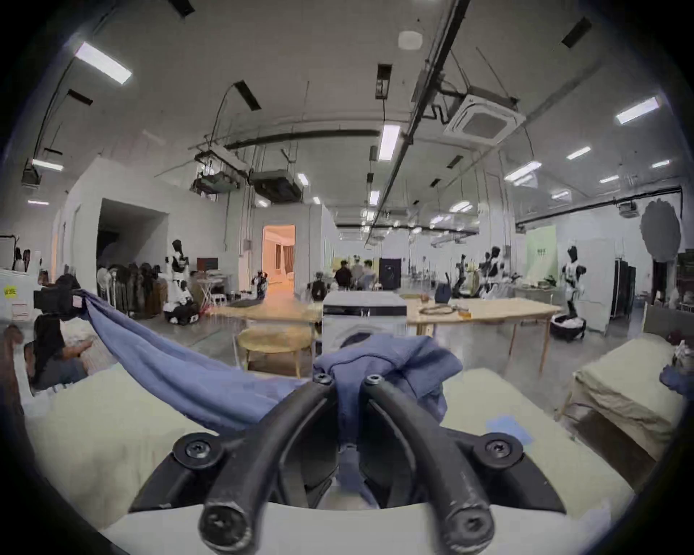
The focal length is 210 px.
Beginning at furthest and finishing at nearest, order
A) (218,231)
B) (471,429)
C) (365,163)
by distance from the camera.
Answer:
(365,163) → (218,231) → (471,429)

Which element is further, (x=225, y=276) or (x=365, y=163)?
(x=365, y=163)

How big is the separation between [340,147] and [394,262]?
4.828 metres

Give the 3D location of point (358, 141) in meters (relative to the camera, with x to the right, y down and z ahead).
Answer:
(0.371, -4.580, 5.921)

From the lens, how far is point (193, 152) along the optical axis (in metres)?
4.710

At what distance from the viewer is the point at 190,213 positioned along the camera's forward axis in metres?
4.270

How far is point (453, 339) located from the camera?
2.914 m

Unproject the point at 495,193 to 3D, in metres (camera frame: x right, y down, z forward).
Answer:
(4.800, -2.729, 5.181)

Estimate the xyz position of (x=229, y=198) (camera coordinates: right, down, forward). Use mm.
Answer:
(-3711, -2485, 5507)

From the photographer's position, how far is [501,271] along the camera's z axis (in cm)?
331.1

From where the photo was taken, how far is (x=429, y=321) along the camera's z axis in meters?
1.343

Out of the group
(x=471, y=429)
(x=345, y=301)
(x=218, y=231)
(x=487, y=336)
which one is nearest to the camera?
(x=471, y=429)

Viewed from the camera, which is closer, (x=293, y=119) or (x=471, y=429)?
(x=471, y=429)

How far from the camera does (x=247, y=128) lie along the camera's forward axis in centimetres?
461.9

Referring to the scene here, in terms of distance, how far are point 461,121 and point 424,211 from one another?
684.2cm

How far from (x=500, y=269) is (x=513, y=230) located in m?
3.204

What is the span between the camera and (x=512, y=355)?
2018 mm

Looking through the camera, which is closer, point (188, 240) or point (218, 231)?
point (188, 240)

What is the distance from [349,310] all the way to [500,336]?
301.2cm

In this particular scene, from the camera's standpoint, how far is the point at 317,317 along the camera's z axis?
142.7 cm

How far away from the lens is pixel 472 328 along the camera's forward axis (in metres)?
3.346

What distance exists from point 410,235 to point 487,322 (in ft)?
24.505

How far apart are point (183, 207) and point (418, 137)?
717.3 cm
